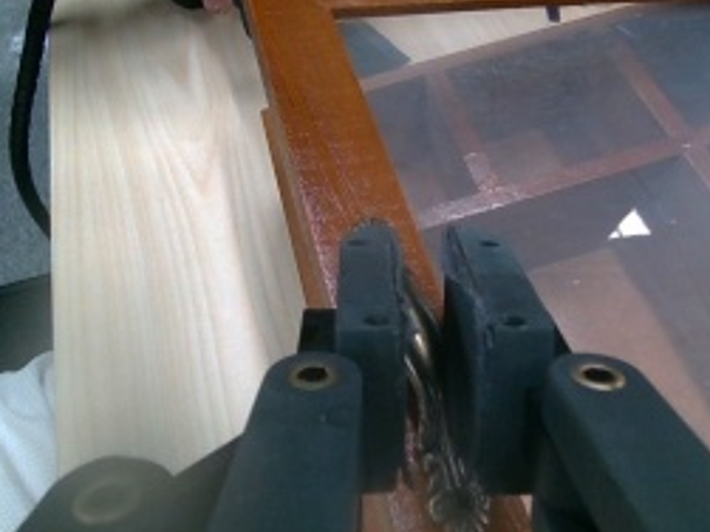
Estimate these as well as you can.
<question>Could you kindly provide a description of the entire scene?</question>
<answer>A dark gripper with two jaws extends from the bottom of the view towards a shiny metal piece on a reddish-brown wooden frame. To the right, the frame holds transparent panes divided by bars, while a pale wood-grained surface lies to the left. A black cable and some white fabric are partly visible along the left edge.</answer>
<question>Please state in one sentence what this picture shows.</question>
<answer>The picture shows a dark two-jawed gripper positioned over a shiny metal fitting on a reddish-brown wooden frame with glass-like panes.</answer>
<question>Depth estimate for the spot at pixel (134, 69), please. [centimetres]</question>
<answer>Its depth is about 31.9 cm.</answer>
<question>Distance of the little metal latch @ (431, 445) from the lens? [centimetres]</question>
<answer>The little metal latch @ (431, 445) sits about 9.4 cm away.</answer>
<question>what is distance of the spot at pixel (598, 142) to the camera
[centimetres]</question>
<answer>I'd estimate 19.4 cm.</answer>
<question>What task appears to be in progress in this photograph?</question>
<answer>The gripper appears to be grasping or manipulating a metal fitting on a wooden frame.</answer>
